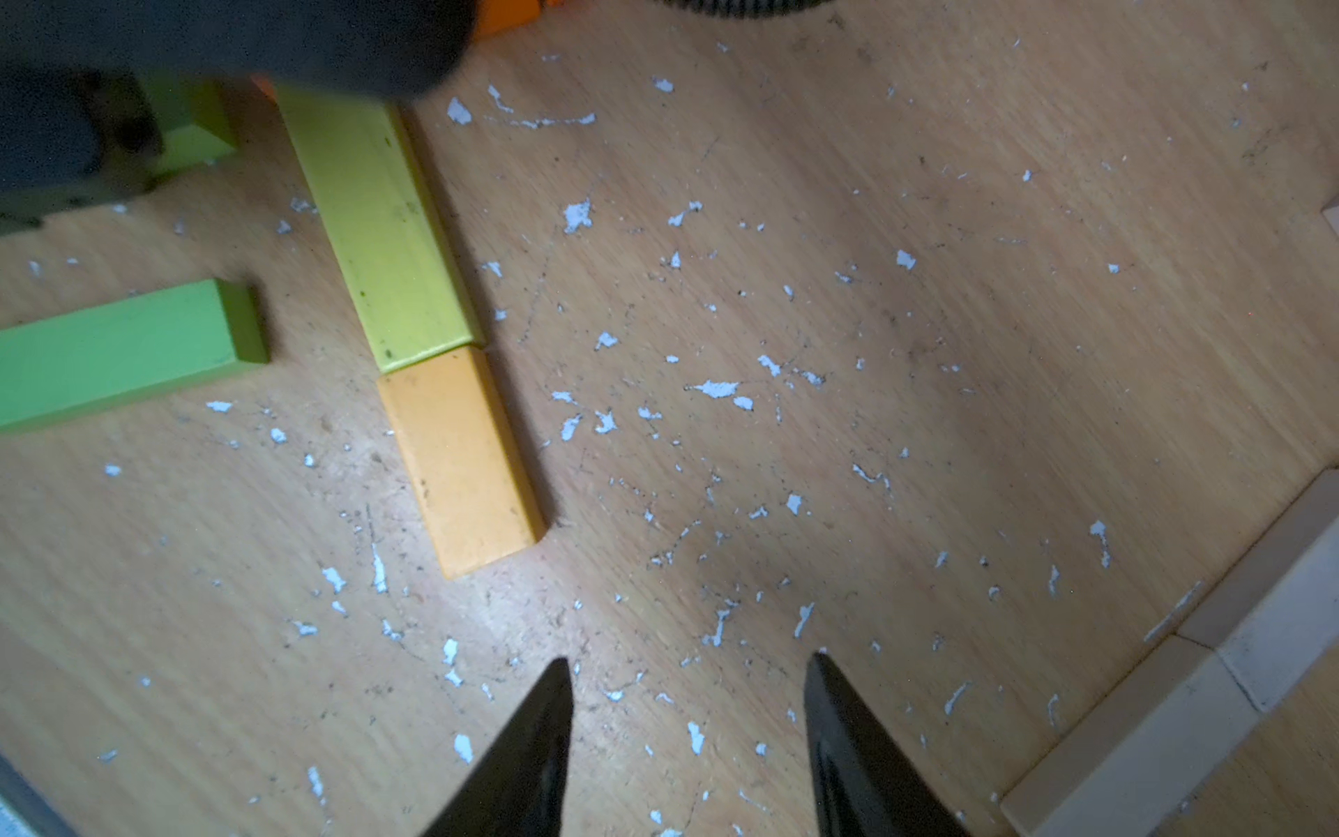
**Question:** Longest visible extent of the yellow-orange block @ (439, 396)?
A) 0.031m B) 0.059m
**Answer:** B)

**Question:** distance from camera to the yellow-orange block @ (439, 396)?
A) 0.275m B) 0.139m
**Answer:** B)

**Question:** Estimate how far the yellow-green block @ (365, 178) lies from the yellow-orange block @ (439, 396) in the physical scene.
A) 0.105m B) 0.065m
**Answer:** B)

